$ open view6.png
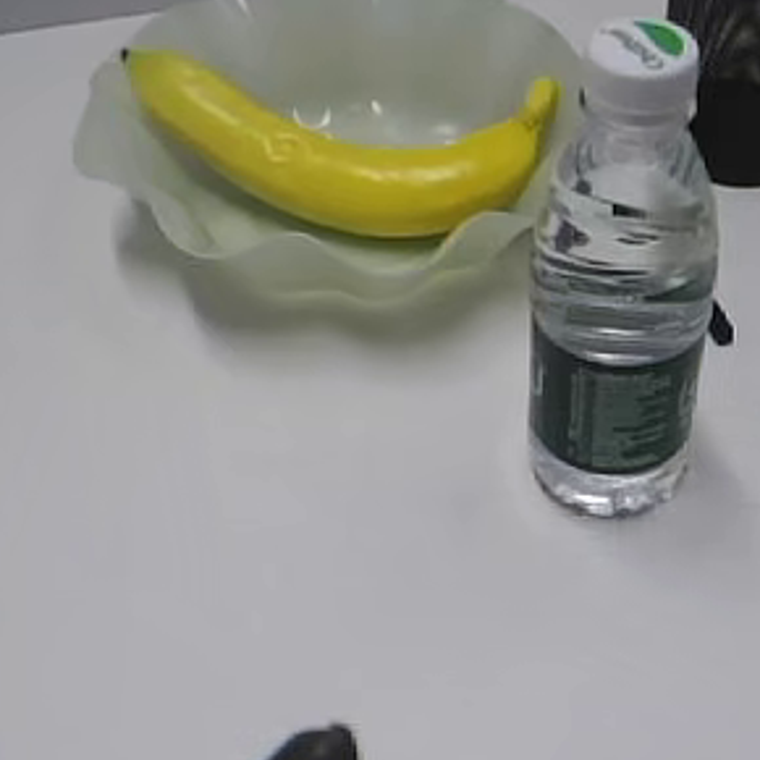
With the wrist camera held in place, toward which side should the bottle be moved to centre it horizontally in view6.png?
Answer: left
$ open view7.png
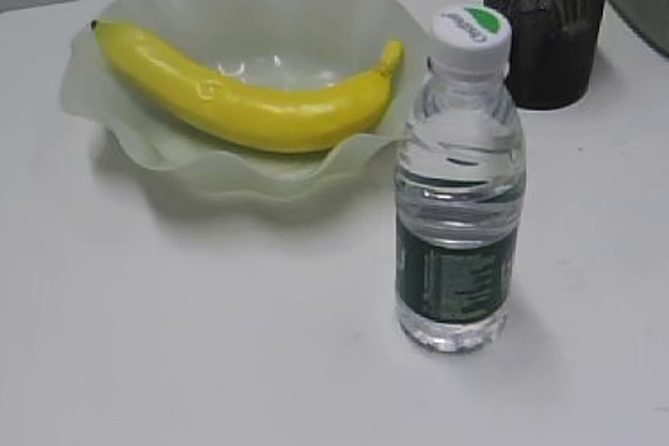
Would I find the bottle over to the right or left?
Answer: right
